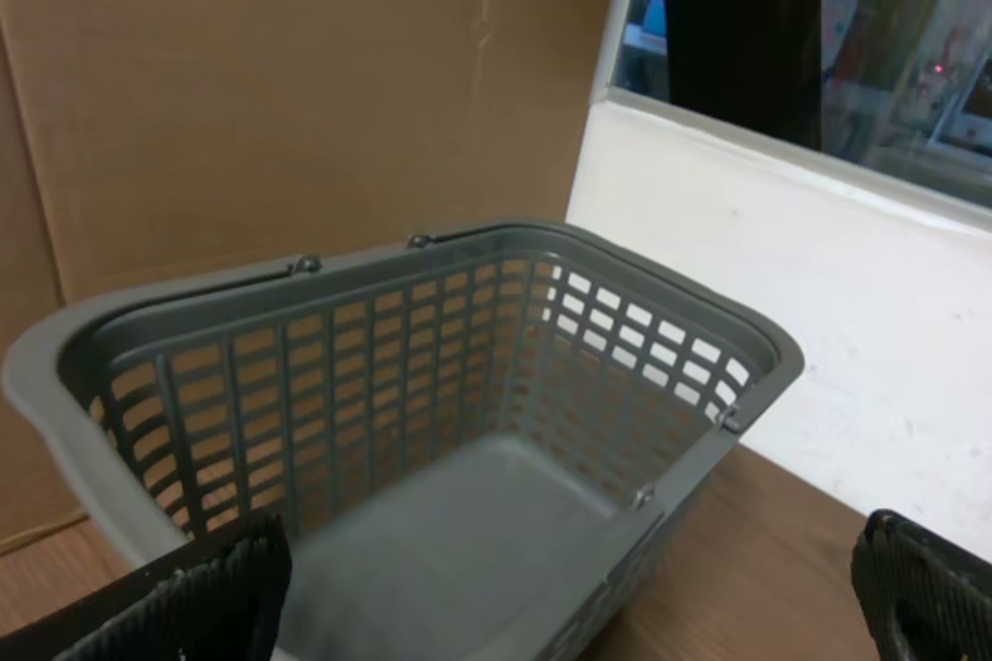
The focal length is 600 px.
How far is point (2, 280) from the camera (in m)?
0.388
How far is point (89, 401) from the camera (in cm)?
29.4
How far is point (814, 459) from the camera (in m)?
0.761
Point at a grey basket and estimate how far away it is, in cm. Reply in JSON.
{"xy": [267, 386], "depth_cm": 40.2}
